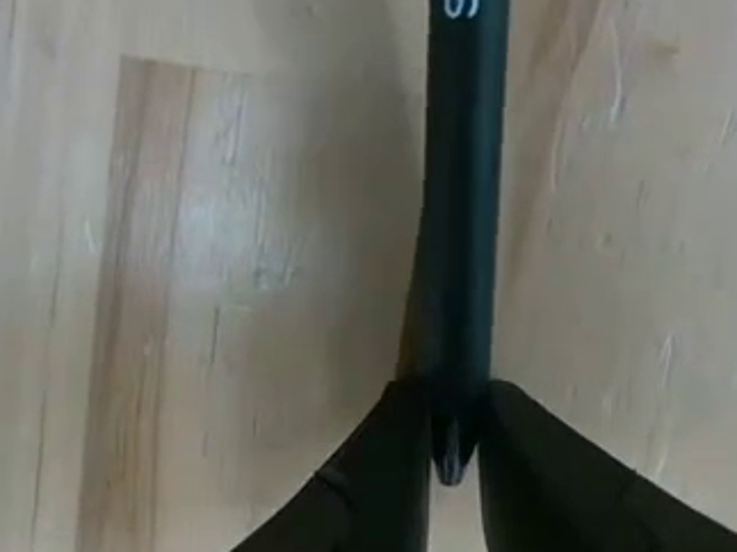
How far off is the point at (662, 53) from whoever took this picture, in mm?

The point at (662, 53) sits about 98 millimeters away.

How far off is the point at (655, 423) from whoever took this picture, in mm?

The point at (655, 423) sits about 103 millimeters away.

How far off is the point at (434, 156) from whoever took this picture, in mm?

The point at (434, 156) sits about 91 millimeters away.

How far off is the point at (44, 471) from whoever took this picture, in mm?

The point at (44, 471) sits about 102 millimeters away.

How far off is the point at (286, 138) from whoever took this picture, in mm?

The point at (286, 138) sits about 98 millimeters away.

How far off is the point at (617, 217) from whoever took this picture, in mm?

The point at (617, 217) sits about 100 millimeters away.

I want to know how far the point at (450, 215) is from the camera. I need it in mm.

About 91 millimeters.

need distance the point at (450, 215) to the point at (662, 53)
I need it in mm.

Looks like 37 millimeters.

